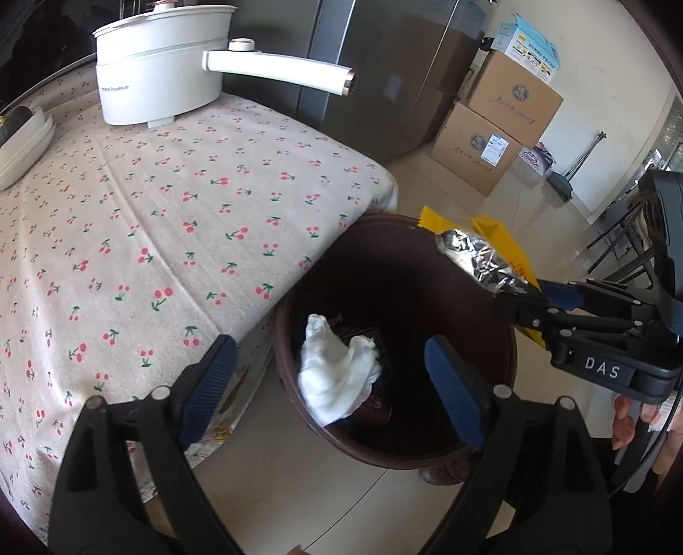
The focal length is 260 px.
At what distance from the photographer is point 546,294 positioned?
148 millimetres

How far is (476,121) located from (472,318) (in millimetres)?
911

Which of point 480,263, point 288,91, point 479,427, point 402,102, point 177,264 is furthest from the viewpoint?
point 402,102

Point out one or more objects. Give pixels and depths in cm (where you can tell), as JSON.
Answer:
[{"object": "cherry-print cloth", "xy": [171, 222], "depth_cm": 18.5}, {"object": "dark brown trash bin", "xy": [508, 342], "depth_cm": 23.3}, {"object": "wrapper", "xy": [487, 256], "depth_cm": 12.9}, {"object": "white electric pot", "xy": [158, 73]}, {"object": "white dish", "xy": [18, 142]}, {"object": "crumpled white tissue", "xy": [337, 372], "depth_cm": 16.5}]

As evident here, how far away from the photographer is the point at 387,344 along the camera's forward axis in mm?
466

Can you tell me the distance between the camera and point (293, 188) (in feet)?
0.786

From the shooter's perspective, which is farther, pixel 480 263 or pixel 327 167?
pixel 327 167

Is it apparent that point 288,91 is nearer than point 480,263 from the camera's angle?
No

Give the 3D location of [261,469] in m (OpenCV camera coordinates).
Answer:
(-0.114, 0.334, 0.331)

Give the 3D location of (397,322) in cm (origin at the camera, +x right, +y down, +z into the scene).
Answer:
(11.3, 9.1, 42.2)

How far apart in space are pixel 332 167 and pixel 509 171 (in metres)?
1.634

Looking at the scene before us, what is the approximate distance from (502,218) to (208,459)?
1236 mm

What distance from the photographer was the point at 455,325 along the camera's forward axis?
328 mm

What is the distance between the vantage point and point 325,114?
0.428 meters

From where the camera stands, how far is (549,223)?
44.04 inches

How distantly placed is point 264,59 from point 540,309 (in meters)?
0.373

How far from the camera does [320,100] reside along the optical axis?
16.25 inches

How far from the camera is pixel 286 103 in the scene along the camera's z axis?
461mm
